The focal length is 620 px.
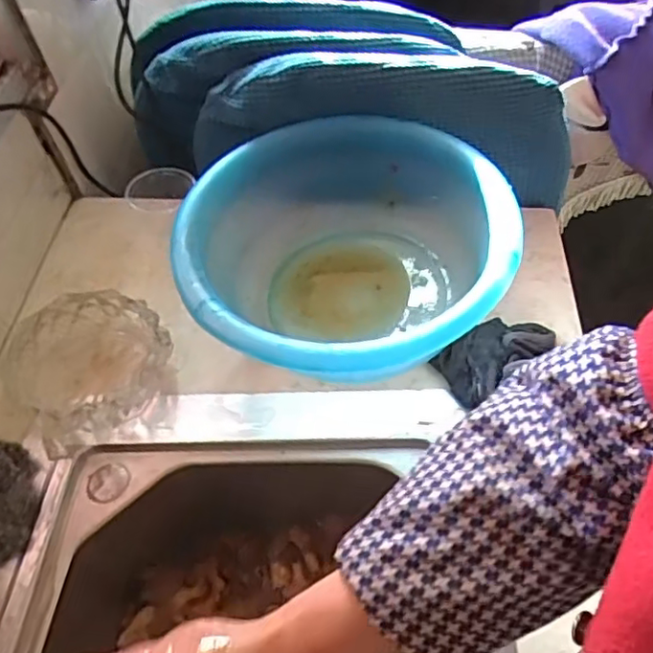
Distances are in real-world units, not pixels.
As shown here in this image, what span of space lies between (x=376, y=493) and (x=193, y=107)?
47.2 cm

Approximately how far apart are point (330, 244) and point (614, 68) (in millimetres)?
417

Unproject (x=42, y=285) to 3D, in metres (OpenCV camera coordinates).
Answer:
(-0.279, -0.045, 0.688)

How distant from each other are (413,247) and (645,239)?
1.917ft

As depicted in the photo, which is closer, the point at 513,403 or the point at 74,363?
the point at 513,403

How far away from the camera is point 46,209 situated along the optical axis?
0.743 metres

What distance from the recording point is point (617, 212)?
958mm

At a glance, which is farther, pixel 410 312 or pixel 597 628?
pixel 410 312

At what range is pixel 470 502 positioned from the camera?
32.4 centimetres

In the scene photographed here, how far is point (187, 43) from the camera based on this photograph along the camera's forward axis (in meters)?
0.691

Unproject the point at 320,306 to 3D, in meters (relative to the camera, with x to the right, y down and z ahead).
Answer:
(-0.001, -0.022, 0.654)

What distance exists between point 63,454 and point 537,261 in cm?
50.8

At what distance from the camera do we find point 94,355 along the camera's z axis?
64.8cm

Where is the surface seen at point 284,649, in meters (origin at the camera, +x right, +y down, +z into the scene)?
(-0.018, 0.167, 0.343)

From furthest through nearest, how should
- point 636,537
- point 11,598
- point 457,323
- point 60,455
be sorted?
point 60,455 > point 11,598 > point 457,323 > point 636,537

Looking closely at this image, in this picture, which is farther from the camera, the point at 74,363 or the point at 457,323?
the point at 74,363

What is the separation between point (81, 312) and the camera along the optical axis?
2.157ft

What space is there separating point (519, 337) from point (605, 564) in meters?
0.285

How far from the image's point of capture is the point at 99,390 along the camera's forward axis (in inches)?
25.52

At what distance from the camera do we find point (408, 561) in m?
0.333

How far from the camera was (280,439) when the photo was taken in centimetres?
58.8

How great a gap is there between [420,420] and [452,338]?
0.120m

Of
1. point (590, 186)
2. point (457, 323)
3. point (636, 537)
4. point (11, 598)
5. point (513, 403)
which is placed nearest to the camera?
point (636, 537)
